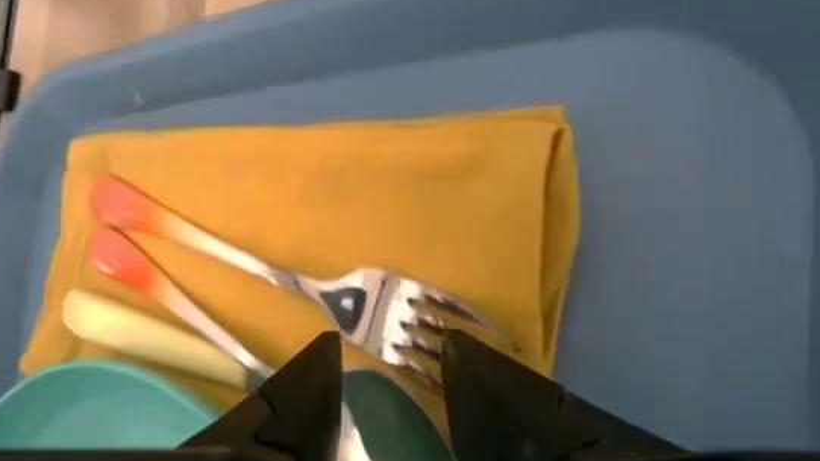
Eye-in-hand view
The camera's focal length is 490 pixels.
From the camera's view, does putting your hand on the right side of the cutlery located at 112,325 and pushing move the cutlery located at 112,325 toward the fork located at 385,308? no
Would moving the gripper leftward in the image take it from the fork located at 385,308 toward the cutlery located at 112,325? yes
